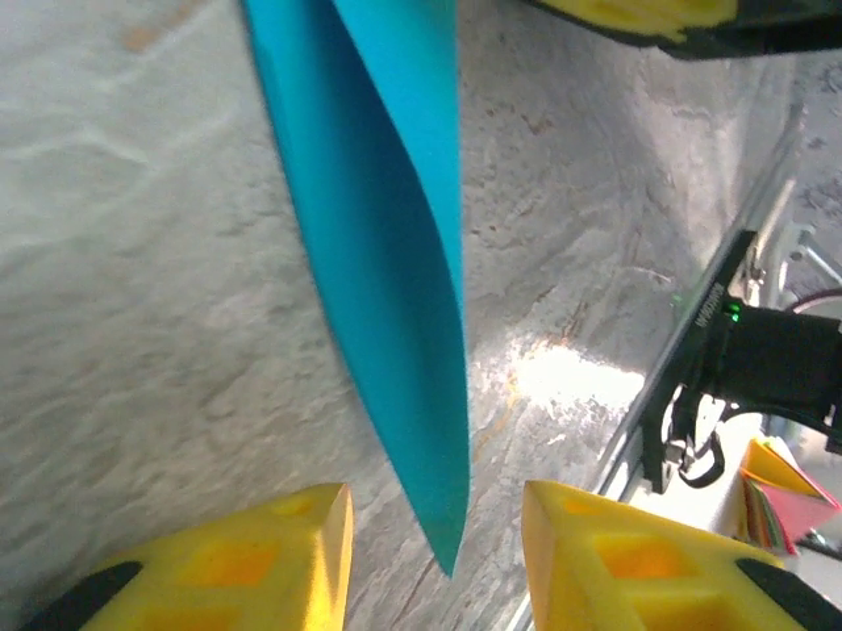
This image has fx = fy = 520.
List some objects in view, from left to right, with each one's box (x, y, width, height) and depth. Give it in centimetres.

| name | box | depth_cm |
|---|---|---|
| blue paper airplane | [245, 0, 225, 574] | 8.3 |
| colored paper stack | [738, 438, 104, 118] | 59.1 |

